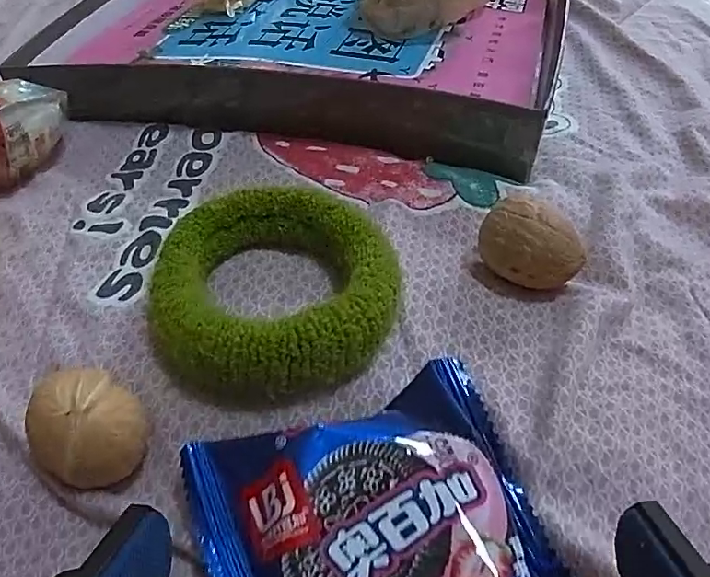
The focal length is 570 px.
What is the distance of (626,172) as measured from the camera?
22.3cm

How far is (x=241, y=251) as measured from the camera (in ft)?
0.62

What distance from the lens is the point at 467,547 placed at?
103 millimetres

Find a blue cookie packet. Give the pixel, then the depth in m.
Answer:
[376, 544], 0.104 m

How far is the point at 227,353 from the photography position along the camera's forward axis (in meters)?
0.14

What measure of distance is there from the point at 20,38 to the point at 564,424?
18.00 inches

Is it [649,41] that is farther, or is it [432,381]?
[649,41]

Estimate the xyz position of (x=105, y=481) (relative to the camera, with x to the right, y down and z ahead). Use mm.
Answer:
(-63, 46, 125)

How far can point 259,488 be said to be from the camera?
0.12 metres

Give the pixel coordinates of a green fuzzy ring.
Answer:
[274, 295]

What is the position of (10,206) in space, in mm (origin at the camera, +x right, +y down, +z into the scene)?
(-157, -41, 222)

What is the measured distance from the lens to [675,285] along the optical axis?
0.18 meters

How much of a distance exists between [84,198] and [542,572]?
0.731 ft

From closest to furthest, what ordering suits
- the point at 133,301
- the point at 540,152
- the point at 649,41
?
1. the point at 133,301
2. the point at 540,152
3. the point at 649,41

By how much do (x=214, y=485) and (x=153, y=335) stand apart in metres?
0.06

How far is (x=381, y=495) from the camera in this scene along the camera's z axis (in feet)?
0.36

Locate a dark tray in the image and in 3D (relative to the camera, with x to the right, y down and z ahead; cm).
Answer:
[311, 111], at (-1.9, -7.7, 23.7)

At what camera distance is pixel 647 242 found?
193 mm

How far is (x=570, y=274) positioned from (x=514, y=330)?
28 mm

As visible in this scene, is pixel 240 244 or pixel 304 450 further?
pixel 240 244
